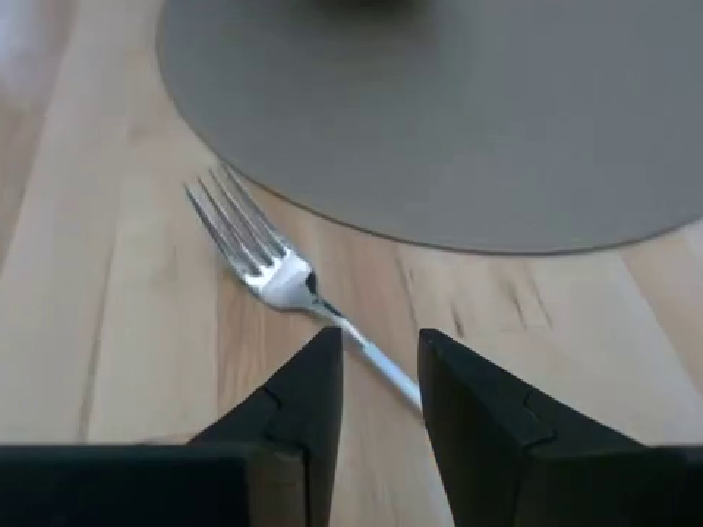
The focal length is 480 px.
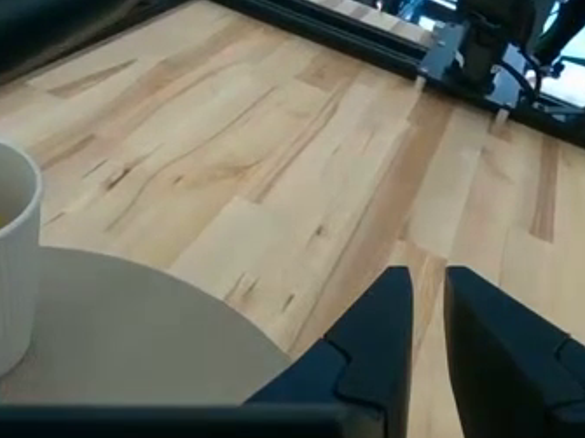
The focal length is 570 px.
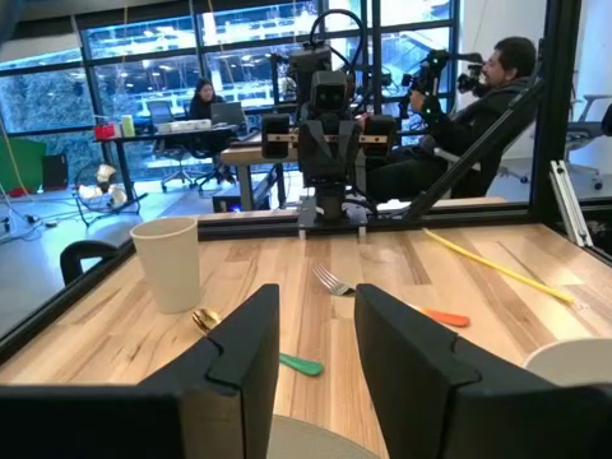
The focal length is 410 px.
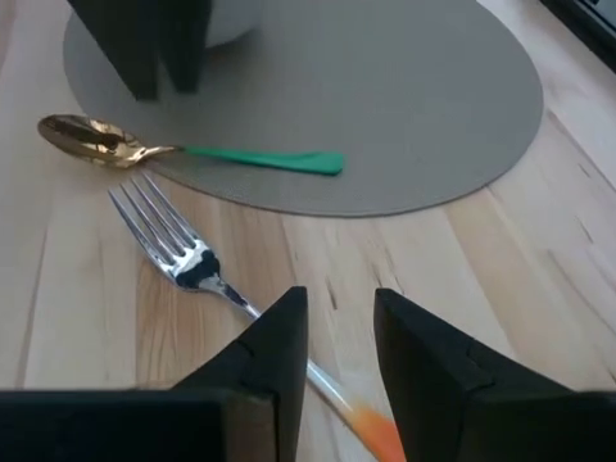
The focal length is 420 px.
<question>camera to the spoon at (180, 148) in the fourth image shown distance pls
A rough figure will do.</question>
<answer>About 10 inches</answer>
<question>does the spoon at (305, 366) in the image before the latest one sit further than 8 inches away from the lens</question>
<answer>Yes</answer>
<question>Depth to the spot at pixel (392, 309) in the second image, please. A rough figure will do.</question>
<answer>About 3 inches</answer>
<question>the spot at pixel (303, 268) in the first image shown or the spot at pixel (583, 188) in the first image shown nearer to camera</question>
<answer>The spot at pixel (303, 268) in the first image shown</answer>
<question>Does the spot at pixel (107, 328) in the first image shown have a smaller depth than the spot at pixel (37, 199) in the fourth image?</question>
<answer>Yes</answer>
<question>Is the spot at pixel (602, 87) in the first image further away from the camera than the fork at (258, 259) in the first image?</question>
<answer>Yes</answer>
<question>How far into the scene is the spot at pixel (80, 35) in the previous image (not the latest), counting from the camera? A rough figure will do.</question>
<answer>About 167 inches</answer>
